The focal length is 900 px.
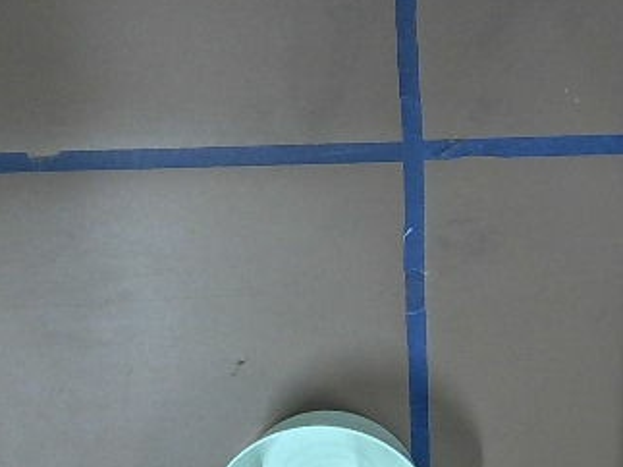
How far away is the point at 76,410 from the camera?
1.615 ft

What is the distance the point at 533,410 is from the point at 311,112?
194 mm

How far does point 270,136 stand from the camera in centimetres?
44.8

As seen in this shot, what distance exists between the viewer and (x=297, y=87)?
0.441 m

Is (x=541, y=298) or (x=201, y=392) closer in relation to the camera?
(x=541, y=298)

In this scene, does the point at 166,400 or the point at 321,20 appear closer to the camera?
the point at 321,20

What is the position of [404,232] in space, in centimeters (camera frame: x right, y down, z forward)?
(4.7, -0.1, 45.1)

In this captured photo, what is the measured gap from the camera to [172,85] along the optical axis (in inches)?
17.63

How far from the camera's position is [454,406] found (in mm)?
470

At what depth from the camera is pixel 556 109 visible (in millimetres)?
429

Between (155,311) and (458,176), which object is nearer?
(458,176)

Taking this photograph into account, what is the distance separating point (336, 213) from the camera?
17.83 inches

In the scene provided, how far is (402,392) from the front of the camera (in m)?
0.471

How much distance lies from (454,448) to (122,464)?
179 millimetres

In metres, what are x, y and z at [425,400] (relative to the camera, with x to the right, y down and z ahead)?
(0.060, 0.089, 0.471)

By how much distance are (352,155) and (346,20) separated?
64 millimetres

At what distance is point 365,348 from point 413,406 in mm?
41

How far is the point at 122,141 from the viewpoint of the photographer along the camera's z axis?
1.499 ft

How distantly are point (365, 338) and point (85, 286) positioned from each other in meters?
0.145

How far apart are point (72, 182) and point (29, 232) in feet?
0.115

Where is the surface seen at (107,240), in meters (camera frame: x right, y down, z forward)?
(-0.102, 0.004, 0.469)
